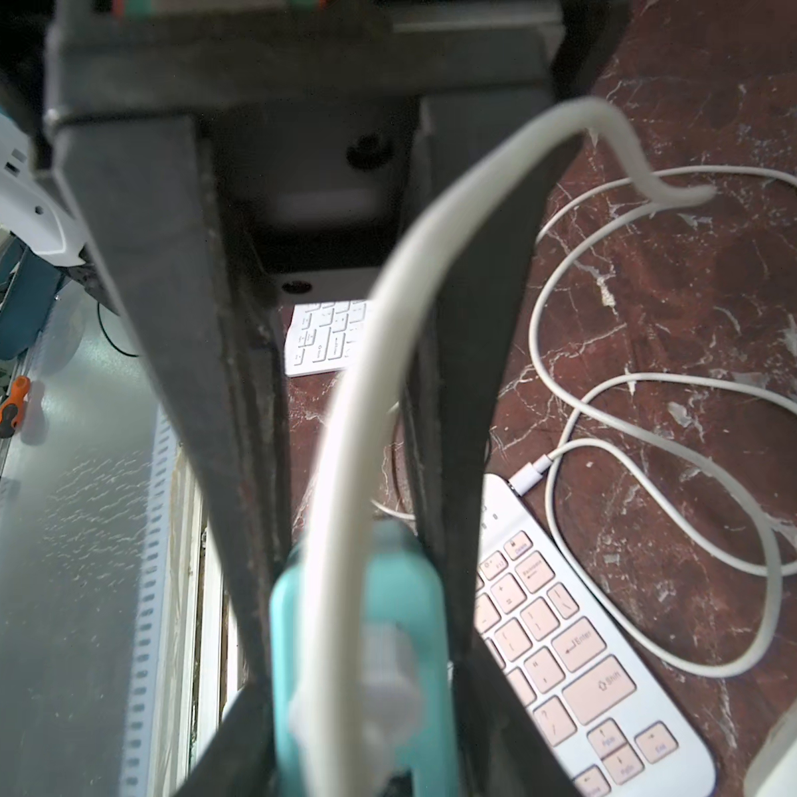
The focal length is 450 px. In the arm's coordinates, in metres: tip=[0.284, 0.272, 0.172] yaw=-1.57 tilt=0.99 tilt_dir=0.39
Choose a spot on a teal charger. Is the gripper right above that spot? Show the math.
Teal charger: at (403, 582)
Going straight down, the gripper lands at: (537, 628)
Offset right in the image ≈ 0.022 m (measured in the arm's xy plane; from this camera angle, the point appears left of the landing spot)
Offset up in the image ≈ 0.010 m
Image right, in the arm's axes = (cos(yaw), sin(yaw)) = (cos(-1.57), sin(-1.57)) = (0.001, -1.000)
Image up, in the arm's axes = (-sin(yaw), cos(yaw)) = (1.000, 0.001)
Move = offset right × image right + offset up × image up = 0.022 × (0.001, -1.000) + 0.010 × (1.000, 0.001) = (0.010, -0.022) m
New position = tip + move = (0.284, 0.272) + (0.010, -0.022) = (0.294, 0.250) m
Distance to move = √(0.010² + (-0.022)²) = 0.024 m
Lined up (within 0.02 m)? 0.024 ≥ 0.02, so no
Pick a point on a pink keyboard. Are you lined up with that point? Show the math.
Pink keyboard: at (624, 742)
Going straight down, the gripper lands at: (537, 628)
Offset right in the image ≈ 0.031 m
Offset up in the image ≈ -0.040 m
Image right, in the arm's axes = (cos(yaw), sin(yaw)) = (cos(-1.57), sin(-1.57)) = (0.001, -1.000)
Image up, in the arm's axes = (-sin(yaw), cos(yaw)) = (1.000, 0.001)
Move = offset right × image right + offset up × image up = 0.031 × (0.001, -1.000) + (-0.040) × (1.000, 0.001) = (-0.040, -0.031) m
New position = tip + move = (0.284, 0.272) + (-0.040, -0.031) = (0.244, 0.241) m
Distance to move = √((-0.040)² + (-0.031)²) = 0.051 m
Lined up (within 0.02 m)? 0.051 ≥ 0.02, so no
